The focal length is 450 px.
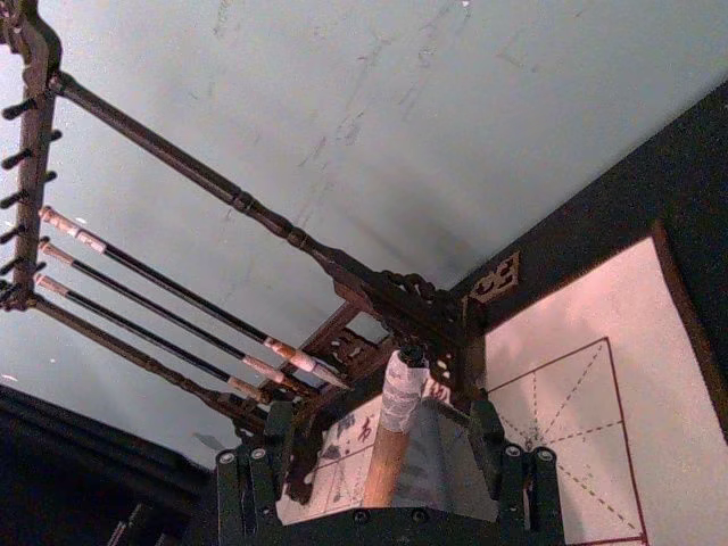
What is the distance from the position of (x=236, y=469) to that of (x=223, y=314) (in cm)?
22.5

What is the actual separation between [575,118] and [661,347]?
174 millimetres

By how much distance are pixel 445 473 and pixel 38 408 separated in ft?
3.272

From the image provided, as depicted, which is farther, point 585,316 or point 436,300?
point 436,300

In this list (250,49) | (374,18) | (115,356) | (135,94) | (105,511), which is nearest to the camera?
(374,18)

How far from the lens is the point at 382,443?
6.12 inches

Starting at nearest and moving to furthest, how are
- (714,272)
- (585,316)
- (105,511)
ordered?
(714,272)
(585,316)
(105,511)

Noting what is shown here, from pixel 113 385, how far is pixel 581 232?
80.5 cm

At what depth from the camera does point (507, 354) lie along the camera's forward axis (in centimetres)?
30.6

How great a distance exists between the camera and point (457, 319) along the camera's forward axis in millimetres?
340

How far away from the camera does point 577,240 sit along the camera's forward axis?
1.020ft

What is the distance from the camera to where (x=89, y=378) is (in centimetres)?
80.0

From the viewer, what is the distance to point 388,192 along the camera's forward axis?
0.388 m

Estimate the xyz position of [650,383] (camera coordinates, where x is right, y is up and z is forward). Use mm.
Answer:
(133, -51, 205)

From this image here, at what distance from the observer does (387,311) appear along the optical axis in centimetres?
30.3

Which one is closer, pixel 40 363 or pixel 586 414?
pixel 586 414

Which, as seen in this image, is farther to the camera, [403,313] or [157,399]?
[157,399]

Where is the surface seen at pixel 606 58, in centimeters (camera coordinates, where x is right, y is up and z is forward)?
(15.5, 13.6, 28.0)

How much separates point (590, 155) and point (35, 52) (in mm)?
357

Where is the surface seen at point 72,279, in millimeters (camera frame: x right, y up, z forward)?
(-377, -8, 580)

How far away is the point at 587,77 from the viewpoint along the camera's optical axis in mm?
290

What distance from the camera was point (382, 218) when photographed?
1.341ft

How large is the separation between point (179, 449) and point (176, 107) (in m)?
0.811
